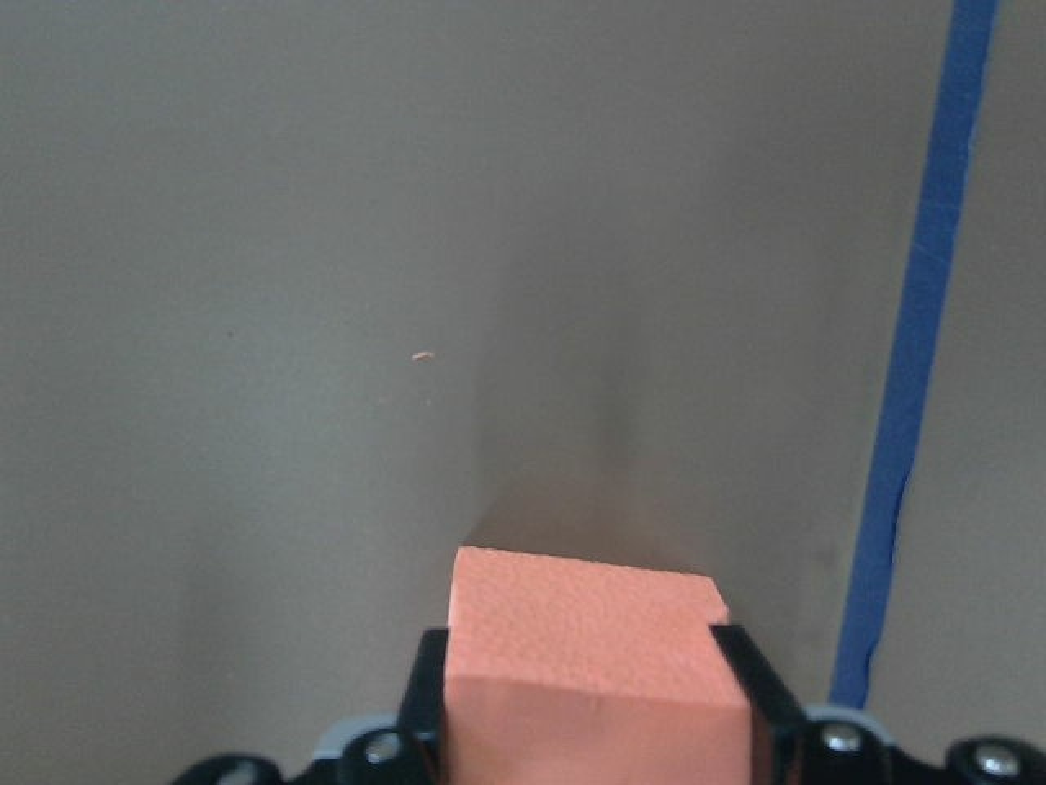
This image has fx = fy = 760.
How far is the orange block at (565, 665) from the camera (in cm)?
13.5
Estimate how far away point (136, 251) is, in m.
0.174
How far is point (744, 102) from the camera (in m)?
0.169
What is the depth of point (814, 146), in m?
0.170
